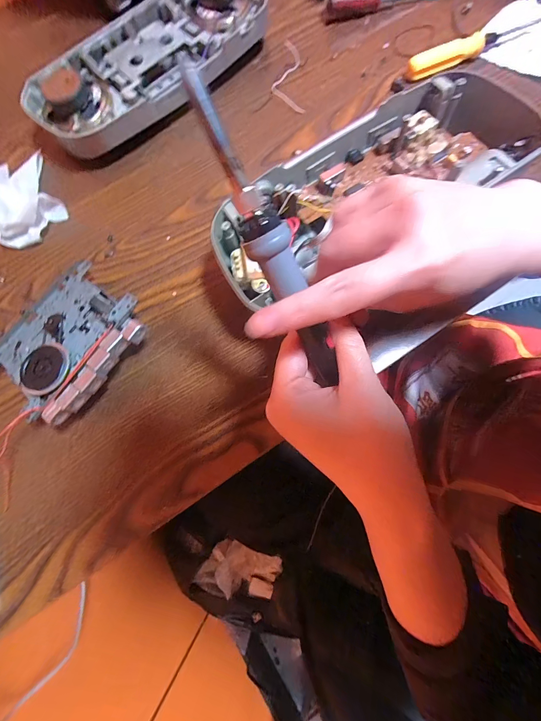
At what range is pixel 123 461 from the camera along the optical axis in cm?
25.2

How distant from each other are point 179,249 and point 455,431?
1.227ft

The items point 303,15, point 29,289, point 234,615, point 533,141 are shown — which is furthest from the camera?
point 234,615

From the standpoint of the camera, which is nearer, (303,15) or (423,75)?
(423,75)

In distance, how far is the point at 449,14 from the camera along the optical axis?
333 mm

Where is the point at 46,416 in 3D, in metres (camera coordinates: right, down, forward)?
(-0.164, 0.040, 0.232)

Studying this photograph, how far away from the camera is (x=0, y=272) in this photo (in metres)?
0.304

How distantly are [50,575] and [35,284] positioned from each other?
0.250 metres

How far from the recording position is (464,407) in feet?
1.212

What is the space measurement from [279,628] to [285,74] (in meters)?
1.008

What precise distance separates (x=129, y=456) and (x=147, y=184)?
274mm

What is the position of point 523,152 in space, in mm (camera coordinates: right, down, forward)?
(219, -180, 241)

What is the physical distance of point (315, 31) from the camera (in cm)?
34.5

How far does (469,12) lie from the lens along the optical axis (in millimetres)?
332

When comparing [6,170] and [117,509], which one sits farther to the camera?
[6,170]

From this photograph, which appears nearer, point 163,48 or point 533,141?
point 533,141

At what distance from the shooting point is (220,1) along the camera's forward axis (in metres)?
0.312

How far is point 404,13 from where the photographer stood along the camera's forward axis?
0.338 meters

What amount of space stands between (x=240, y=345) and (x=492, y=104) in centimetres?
31.2

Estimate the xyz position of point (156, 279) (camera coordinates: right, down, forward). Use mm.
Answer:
(-108, -80, 291)

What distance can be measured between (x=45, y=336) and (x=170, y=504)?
17.3 cm

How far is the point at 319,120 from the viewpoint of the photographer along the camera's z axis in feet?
1.050

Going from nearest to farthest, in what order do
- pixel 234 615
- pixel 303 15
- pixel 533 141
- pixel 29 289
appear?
1. pixel 533 141
2. pixel 29 289
3. pixel 303 15
4. pixel 234 615
